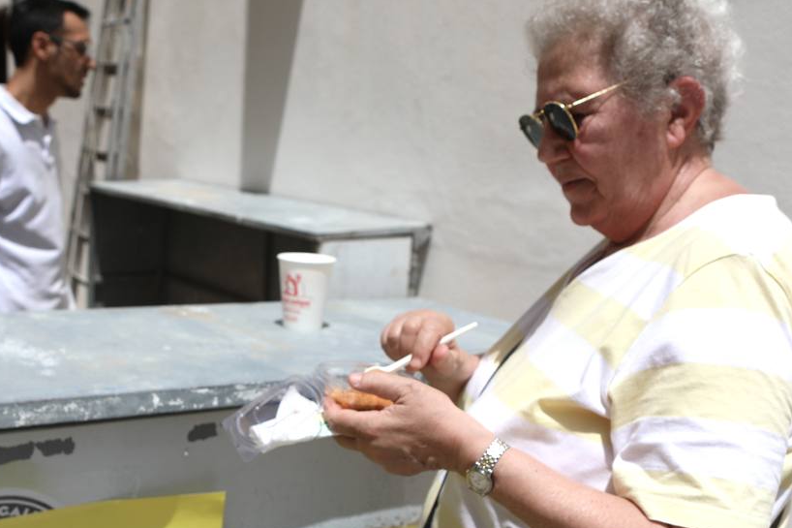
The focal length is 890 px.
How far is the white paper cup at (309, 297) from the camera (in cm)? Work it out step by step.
Opposite edges: (305, 252), (305, 332)
Physical size ≈ 17.9 cm
Size in pixels = 332 − 252 = 80 px
Depth = focal length × physical size / size in pixels = 890 × 17.9 / 80 = 199.1 cm
